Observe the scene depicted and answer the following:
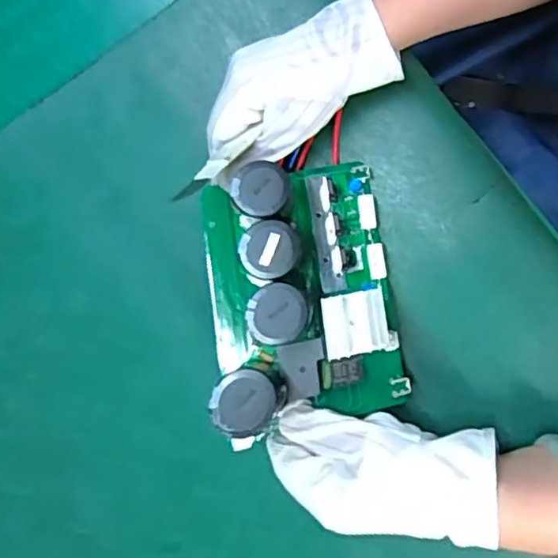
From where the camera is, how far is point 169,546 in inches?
18.47

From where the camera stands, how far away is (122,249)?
466 millimetres

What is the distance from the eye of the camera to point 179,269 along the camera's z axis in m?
0.459

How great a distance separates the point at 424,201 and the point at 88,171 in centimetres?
23.8

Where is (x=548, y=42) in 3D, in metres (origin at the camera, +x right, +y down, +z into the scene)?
(0.221, -0.193, 0.434)

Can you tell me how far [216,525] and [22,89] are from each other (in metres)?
0.328

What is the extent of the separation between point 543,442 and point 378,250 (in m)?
0.155

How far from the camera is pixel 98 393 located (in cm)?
47.2

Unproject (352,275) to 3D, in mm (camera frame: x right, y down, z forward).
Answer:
(52, -5, 414)

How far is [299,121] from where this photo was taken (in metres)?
0.373

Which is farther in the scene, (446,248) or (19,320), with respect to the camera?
(19,320)

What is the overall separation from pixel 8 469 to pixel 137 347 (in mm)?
105

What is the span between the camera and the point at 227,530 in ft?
1.519

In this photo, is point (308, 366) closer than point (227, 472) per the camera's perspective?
Yes

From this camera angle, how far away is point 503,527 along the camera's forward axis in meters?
0.362

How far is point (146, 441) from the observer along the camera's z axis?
18.29 inches

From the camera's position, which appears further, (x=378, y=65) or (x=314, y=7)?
(x=314, y=7)

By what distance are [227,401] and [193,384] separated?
101 mm

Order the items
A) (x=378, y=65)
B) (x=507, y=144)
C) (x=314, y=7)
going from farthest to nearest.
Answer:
(x=507, y=144) → (x=314, y=7) → (x=378, y=65)

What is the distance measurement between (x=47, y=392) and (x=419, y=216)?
270 mm

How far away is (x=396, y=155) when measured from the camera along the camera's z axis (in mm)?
414

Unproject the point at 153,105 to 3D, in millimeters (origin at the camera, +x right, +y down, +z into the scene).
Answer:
(-87, -128, 451)

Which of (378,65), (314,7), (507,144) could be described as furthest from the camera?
(507,144)
